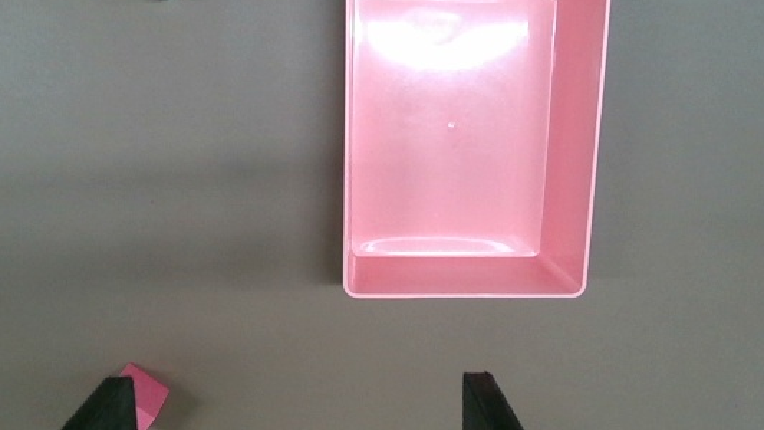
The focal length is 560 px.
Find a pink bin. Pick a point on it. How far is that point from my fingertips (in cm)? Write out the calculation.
Where the fingertips would meet: pixel (299, 381), depth ≈ 16.4 cm
Pink bin: pixel (474, 55), depth ≈ 60.6 cm
Forward = object depth - fingertip depth = 60.6 - 16.4 = 44.2 cm
Right of the fingertips ≈ 16.1 cm
Down from the fingertips ≈ -19.5 cm
Distance = sqrt(forward^2 + right^2 + down^2) = sqrt(44.2^2 + 16.1^2 + (-19.5)^2) = 50.9 cm
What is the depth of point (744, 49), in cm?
60.3
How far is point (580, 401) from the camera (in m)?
0.683
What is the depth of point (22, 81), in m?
0.607
